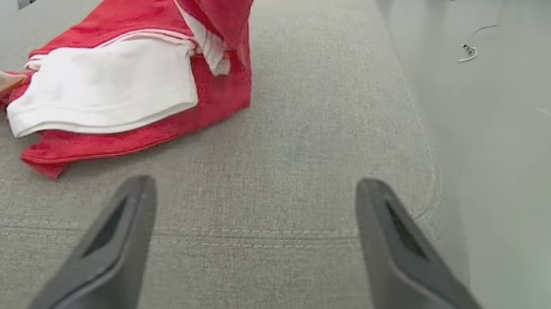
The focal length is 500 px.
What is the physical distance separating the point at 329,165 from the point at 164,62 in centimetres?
13.2

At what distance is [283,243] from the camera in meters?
0.308

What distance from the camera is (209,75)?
0.356 metres

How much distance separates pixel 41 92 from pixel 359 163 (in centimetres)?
21.8

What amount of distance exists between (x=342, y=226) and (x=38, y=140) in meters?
0.222

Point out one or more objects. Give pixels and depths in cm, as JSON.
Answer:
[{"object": "seat", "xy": [241, 151], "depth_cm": 34.7}, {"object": "clothing", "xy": [159, 51], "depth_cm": 34.4}]

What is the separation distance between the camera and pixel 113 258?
8.0 cm

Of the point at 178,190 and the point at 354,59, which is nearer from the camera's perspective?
the point at 178,190

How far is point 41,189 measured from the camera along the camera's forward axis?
0.326 meters

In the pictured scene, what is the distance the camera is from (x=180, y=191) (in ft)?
1.059

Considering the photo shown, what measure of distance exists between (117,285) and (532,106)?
4.137 feet

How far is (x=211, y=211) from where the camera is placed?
12.41 inches

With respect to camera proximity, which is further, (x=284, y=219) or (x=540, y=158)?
(x=540, y=158)

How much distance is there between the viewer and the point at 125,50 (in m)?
0.351

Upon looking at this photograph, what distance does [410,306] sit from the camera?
0.260 feet

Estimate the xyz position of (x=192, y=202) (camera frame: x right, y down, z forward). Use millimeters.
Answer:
(-53, 30, 318)

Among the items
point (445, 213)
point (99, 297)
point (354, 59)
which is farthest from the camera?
point (354, 59)

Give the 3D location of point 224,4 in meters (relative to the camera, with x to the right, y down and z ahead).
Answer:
(-0.031, -0.093, 0.312)
